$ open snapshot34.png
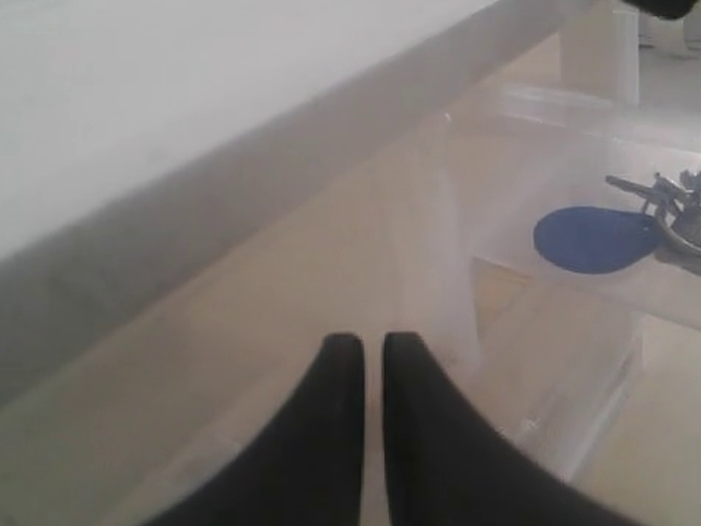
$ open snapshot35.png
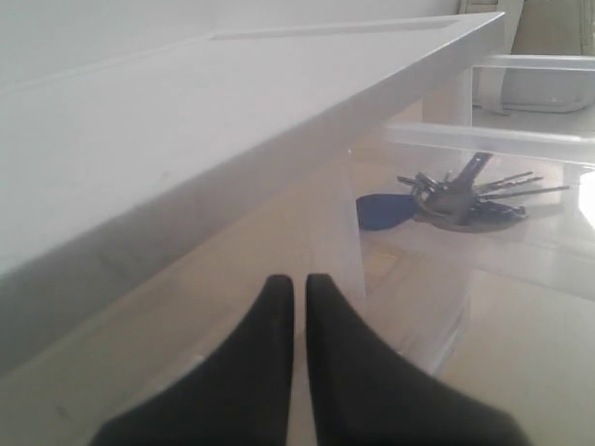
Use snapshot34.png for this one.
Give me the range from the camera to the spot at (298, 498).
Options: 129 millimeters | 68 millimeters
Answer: 68 millimeters
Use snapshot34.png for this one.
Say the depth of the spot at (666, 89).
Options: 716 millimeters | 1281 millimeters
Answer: 716 millimeters
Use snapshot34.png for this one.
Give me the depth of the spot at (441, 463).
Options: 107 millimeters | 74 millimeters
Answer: 74 millimeters
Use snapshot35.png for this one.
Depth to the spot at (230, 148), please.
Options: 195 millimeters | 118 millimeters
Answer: 118 millimeters
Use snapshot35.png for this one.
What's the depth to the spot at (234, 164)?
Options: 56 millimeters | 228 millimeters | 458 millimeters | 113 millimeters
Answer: 113 millimeters
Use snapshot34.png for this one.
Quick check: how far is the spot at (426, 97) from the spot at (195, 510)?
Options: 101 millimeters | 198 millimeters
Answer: 101 millimeters
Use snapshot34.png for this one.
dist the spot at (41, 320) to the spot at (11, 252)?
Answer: 9 millimeters
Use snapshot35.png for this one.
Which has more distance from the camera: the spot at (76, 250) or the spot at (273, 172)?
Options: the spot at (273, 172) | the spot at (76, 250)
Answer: the spot at (273, 172)
